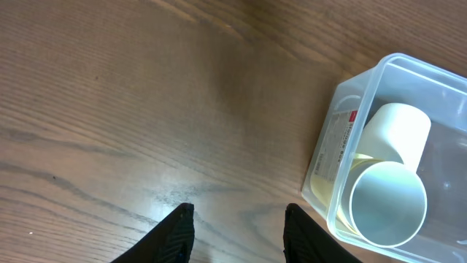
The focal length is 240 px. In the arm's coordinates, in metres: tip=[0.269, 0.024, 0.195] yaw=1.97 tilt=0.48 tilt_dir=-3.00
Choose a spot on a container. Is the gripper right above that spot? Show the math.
Container: pixel (404, 80)
Going straight down, the gripper lands at: (212, 161)
Error right in the picture ≈ 0.193 m
Error up in the picture ≈ 0.091 m
Picture right, in the arm's axes = (cos(yaw), sin(yaw)) = (cos(1.97), sin(1.97)) = (-0.389, 0.921)
Picture up, in the arm's axes = (-sin(yaw), cos(yaw)) = (-0.921, -0.389)
Move = error right · picture right + error up · picture up = 0.193 · (-0.389, 0.921) + 0.091 · (-0.921, -0.389) = (-0.159, 0.142) m
New position = tip + move = (0.269, 0.024) + (-0.159, 0.142) = (0.110, 0.166) m
Length of the move = √((-0.159)² + 0.142²) = 0.213 m
Lined up (within 0.02 m)? 0.213 ≥ 0.02, so no
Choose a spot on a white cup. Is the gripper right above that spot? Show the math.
White cup: pixel (383, 201)
Going straight down, the gripper lands at: (212, 161)
Error right in the picture ≈ 0.159 m
Error up in the picture ≈ -0.028 m
Picture right, in the arm's axes = (cos(yaw), sin(yaw)) = (cos(1.97), sin(1.97)) = (-0.389, 0.921)
Picture up, in the arm's axes = (-sin(yaw), cos(yaw)) = (-0.921, -0.389)
Move = error right · picture right + error up · picture up = 0.159 · (-0.389, 0.921) + (-0.028) · (-0.921, -0.389) = (-0.036, 0.157) m
New position = tip + move = (0.269, 0.024) + (-0.036, 0.157) = (0.233, 0.181) m
Length of the move = √((-0.036)² + 0.157²) = 0.161 m
Lined up (within 0.02 m)? 0.161 ≥ 0.02, so no
